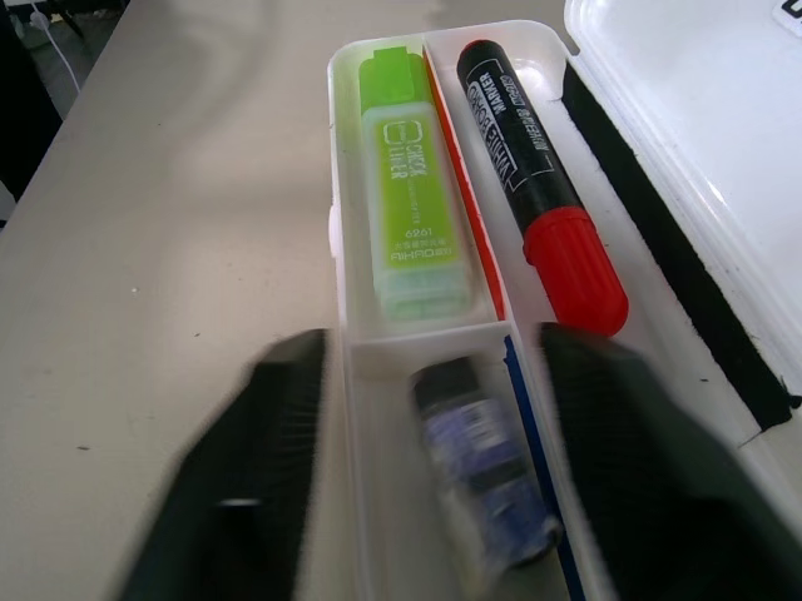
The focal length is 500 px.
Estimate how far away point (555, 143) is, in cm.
17.0
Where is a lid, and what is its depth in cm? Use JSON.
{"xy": [703, 137], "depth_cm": 12.7}
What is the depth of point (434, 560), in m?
0.10
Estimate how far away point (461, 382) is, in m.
0.11
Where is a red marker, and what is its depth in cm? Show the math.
Pixel: (538, 180)
Endpoints: (511, 204), (567, 176)
Span in the image = sqrt((567 - 511)^2 + (204 - 176)^2) = 63 px
Real span ≈ 1.7 cm
Distance from the camera = focal length * real span / span in the image = 500 * 1.7 / 63 = 13.5 cm
